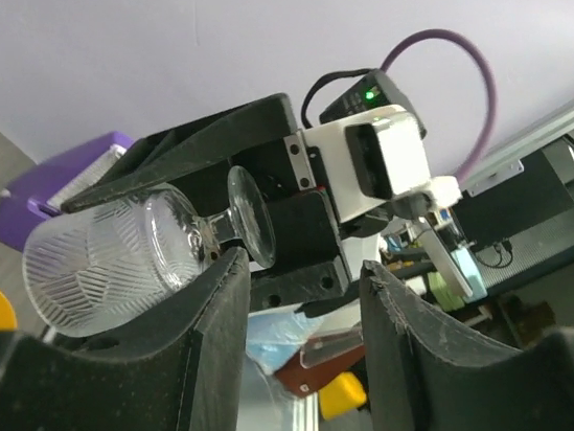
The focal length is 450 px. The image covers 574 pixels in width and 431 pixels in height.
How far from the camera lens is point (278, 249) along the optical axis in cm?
27.1

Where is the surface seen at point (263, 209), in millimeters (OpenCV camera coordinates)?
(-13, -3, 261)

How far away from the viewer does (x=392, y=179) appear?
0.225m

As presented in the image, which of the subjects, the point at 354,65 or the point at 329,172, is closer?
the point at 329,172

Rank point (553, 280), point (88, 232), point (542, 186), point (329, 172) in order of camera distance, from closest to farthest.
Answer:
point (88, 232), point (329, 172), point (542, 186), point (553, 280)

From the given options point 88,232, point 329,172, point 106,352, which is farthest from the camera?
point 329,172

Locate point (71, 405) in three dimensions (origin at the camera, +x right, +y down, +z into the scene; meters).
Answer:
(-0.020, 0.018, 0.043)

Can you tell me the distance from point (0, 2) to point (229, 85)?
0.328 metres

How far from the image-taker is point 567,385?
33 mm

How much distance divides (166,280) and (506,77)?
0.693m

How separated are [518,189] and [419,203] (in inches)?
29.60

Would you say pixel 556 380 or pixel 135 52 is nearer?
pixel 556 380

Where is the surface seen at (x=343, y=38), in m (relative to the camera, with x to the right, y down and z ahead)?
(0.086, -0.267, 0.670)

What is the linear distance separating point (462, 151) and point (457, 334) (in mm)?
771

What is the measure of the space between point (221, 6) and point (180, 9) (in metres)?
0.058

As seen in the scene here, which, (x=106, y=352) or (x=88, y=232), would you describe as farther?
(x=88, y=232)

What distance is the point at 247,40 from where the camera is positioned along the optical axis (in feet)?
2.190

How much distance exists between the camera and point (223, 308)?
0.097 m

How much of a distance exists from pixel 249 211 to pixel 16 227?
1.592 ft

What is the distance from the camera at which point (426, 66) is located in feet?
2.294

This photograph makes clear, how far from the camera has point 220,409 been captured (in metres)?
0.093

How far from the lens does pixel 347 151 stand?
0.259 metres

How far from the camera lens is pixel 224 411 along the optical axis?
0.099m
